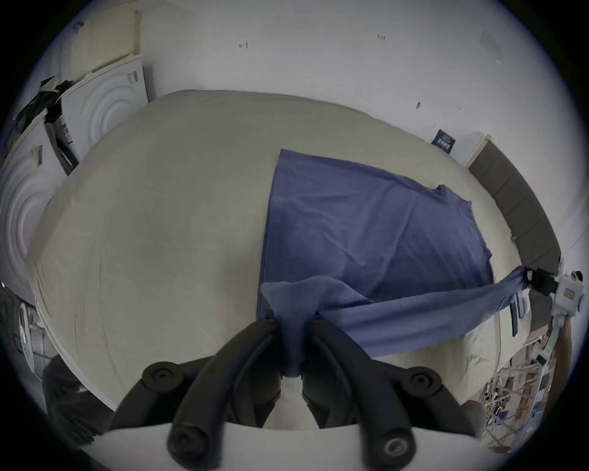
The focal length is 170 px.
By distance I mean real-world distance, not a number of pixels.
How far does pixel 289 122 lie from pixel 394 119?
28.19 inches

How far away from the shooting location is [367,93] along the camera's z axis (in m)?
0.645

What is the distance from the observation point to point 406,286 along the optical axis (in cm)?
22.5

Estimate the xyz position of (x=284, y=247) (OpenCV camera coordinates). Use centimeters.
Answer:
(-1.3, 1.5, 22.9)

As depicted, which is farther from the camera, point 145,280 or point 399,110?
point 399,110

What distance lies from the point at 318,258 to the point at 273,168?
195 mm

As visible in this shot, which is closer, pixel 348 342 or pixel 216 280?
pixel 348 342

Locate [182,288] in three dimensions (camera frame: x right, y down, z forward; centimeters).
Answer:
(-13.7, 6.4, 17.9)

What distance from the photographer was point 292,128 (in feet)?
1.402

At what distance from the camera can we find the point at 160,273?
0.180m

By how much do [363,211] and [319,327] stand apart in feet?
0.793

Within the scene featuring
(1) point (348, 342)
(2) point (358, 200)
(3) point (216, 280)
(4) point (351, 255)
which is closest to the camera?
(1) point (348, 342)

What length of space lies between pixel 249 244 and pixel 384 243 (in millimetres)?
206

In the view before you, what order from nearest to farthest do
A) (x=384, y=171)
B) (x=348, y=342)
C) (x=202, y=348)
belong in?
1. (x=348, y=342)
2. (x=202, y=348)
3. (x=384, y=171)

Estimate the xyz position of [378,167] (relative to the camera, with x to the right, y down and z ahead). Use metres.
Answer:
(0.214, -0.177, 0.393)

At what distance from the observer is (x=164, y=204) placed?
23.3 cm

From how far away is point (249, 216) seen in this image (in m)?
0.247

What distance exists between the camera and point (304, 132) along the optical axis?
16.74 inches

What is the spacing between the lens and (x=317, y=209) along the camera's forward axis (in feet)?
0.878

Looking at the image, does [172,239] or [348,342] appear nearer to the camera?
[348,342]

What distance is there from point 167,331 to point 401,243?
366 millimetres

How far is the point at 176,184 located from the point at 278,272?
0.244 m

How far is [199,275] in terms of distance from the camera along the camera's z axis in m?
0.192
